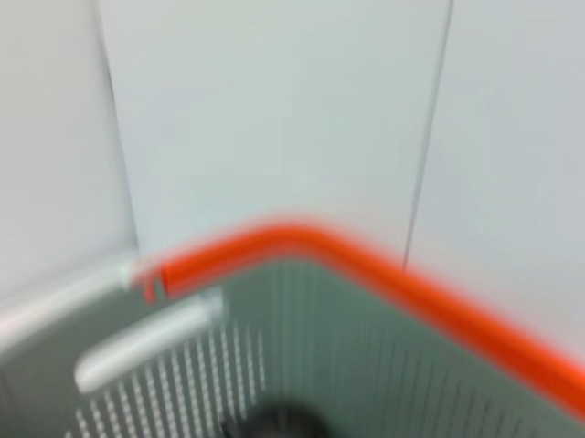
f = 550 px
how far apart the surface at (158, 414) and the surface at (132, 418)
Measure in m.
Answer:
0.022
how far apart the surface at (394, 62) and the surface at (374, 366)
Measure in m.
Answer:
0.218
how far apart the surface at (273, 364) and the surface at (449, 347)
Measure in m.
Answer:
0.177
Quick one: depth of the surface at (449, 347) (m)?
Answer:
0.351
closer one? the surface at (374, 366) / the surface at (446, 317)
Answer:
surface at (446, 317)
